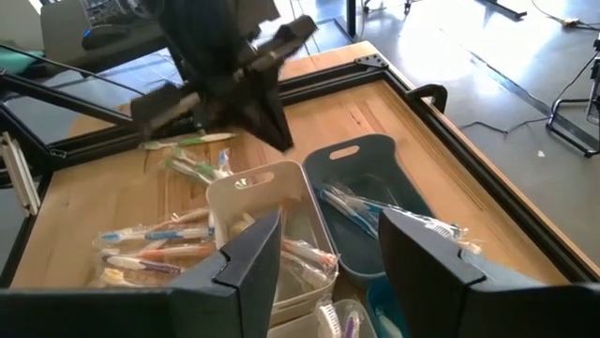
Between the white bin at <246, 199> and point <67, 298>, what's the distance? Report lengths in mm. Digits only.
430
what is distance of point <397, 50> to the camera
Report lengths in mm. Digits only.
2348
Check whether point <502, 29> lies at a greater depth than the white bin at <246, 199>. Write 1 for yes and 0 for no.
1
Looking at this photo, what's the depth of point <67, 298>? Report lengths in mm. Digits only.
34
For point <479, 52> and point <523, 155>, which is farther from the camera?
point <479, 52>
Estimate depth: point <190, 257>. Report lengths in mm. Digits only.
431
